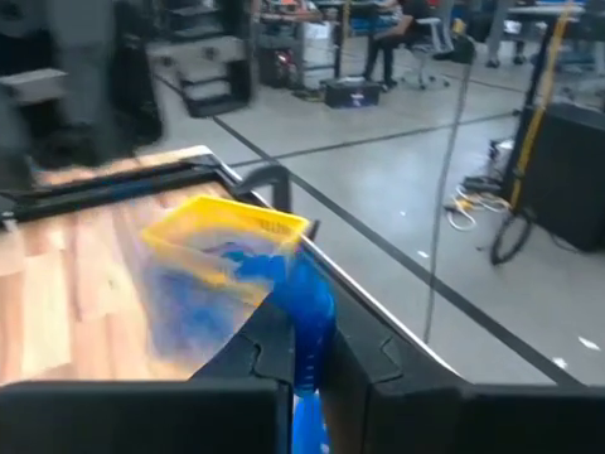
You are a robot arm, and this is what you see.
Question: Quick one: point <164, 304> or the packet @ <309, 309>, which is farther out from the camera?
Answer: point <164, 304>

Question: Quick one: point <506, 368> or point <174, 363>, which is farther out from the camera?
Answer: point <506, 368>

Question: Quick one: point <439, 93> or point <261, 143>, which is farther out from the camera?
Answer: point <439, 93>

